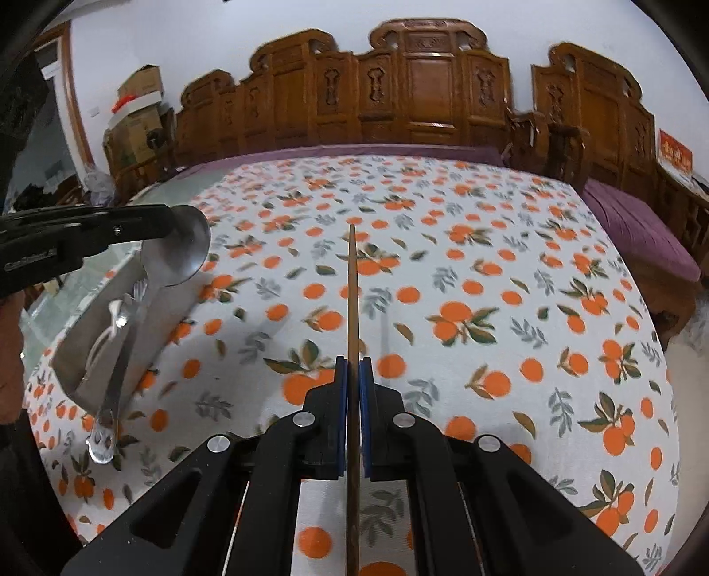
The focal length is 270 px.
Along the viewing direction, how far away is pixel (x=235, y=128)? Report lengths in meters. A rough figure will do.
1.3 m
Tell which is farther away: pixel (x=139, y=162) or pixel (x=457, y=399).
pixel (x=139, y=162)
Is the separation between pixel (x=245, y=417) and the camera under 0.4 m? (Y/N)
Y
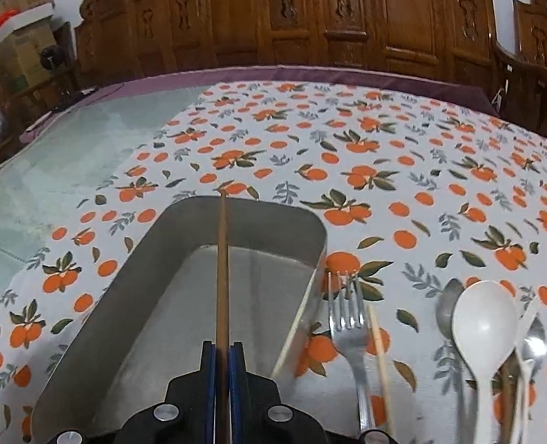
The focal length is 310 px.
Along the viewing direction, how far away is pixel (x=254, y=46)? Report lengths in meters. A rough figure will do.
1.2 m
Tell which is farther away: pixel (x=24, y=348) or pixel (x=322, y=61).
pixel (x=322, y=61)
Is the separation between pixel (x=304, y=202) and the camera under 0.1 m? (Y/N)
N
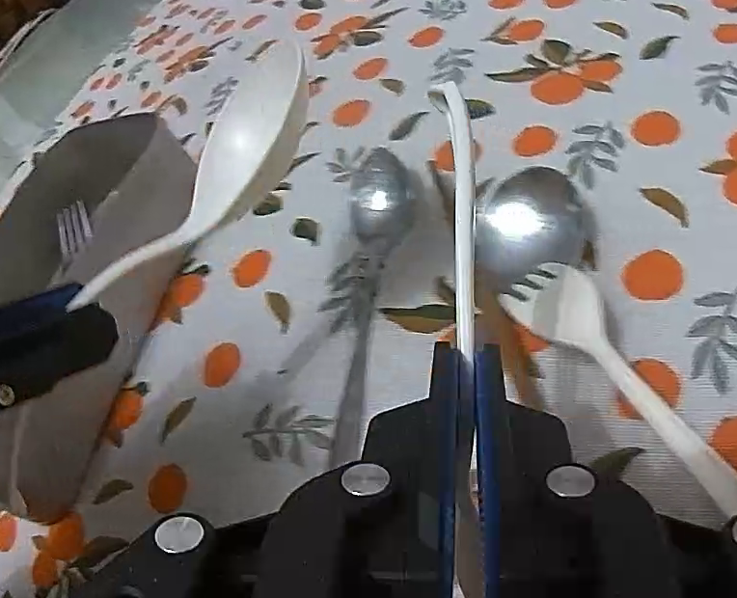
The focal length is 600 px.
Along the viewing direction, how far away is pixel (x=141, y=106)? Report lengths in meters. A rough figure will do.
0.4 m
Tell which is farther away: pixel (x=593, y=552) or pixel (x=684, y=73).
pixel (x=684, y=73)
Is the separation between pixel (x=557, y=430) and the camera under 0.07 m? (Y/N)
N
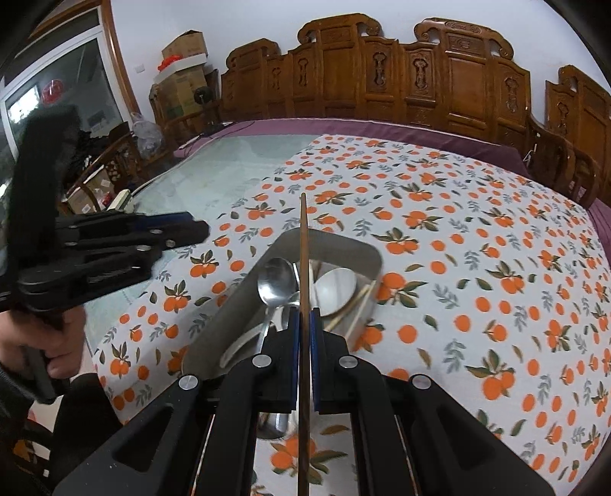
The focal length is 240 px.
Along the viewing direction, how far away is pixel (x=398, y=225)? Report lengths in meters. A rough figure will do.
0.3 m
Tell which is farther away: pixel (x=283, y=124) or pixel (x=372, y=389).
pixel (x=283, y=124)
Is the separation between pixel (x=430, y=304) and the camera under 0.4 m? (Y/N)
Y
